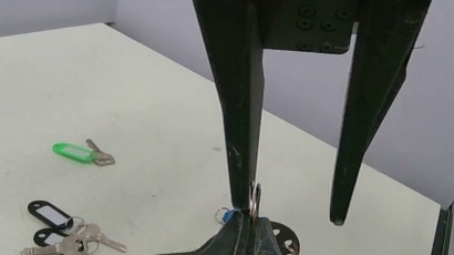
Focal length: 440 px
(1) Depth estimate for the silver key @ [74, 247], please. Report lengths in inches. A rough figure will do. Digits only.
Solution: 15
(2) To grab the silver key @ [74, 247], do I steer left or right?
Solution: left
